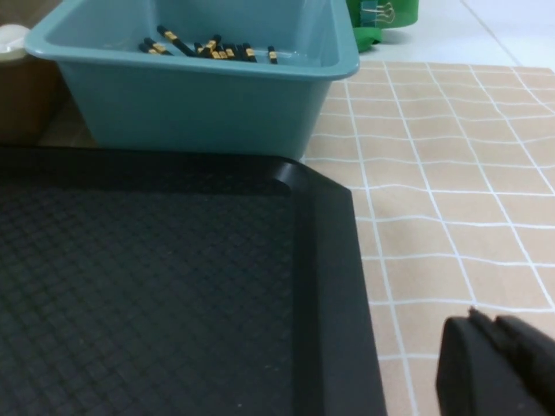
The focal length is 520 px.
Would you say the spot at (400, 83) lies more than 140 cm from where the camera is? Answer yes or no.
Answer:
No
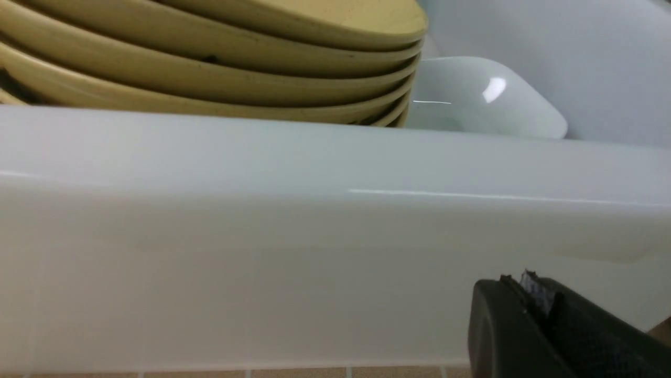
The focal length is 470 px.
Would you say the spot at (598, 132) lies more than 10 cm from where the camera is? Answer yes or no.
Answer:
Yes
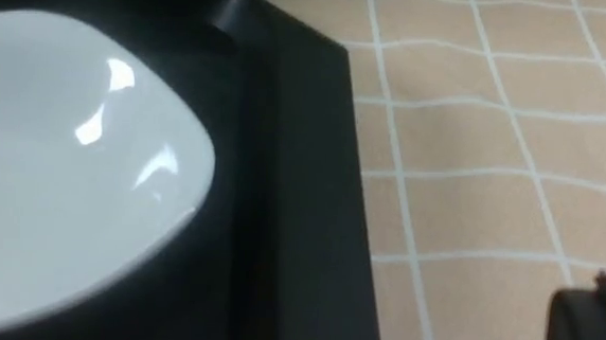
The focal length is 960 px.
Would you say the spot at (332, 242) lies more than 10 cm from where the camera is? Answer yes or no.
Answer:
Yes
